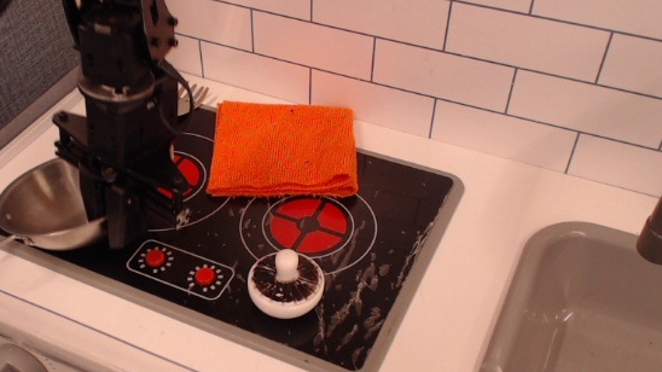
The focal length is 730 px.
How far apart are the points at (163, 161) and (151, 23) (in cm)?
8.0
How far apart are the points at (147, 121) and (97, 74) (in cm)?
3.9
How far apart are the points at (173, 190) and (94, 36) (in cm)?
8.7
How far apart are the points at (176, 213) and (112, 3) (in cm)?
11.5
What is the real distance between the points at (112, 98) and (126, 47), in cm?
2.7
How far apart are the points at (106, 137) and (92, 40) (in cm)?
5.5
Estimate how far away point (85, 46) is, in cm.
37.1
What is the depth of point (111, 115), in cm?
38.9
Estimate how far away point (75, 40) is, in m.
0.380
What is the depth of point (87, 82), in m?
0.383
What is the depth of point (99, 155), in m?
0.413
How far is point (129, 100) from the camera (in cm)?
38.0
